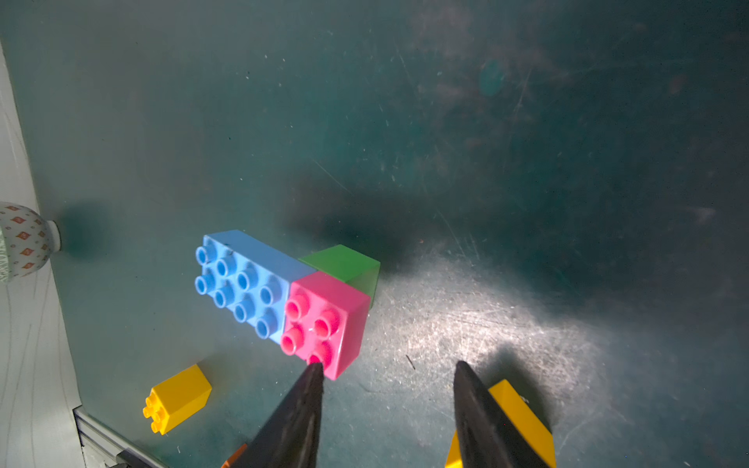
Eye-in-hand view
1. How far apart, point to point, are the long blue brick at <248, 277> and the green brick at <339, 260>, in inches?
About 1.9 in, straight-line.
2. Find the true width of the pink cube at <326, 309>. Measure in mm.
Approximately 37 mm.
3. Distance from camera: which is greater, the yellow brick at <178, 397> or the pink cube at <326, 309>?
I'd go with the yellow brick.
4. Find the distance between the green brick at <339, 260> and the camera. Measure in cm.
Close to 15.2 cm.
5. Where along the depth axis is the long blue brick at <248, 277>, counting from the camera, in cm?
Depth: 12.3 cm.
